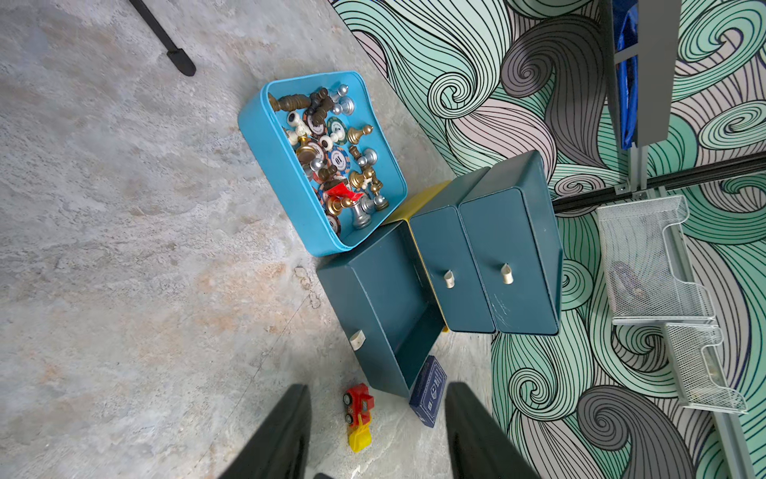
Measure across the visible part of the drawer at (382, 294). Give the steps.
Real span ≈ 19.3 cm
Opposite edges: (360, 245), (418, 371)
Span in pixels = √((418 − 360)² + (371 − 245)²) = 139 px
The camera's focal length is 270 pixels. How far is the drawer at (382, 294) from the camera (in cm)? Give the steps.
Depth = focal length × real span ÷ span in pixels = 270 × 19.3 ÷ 139 = 37.5 cm
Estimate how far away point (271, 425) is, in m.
0.074
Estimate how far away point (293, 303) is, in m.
0.313
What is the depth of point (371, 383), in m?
0.377
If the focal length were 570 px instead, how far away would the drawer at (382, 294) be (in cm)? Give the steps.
Depth = focal length × real span ÷ span in pixels = 570 × 19.3 ÷ 139 = 79.1 cm
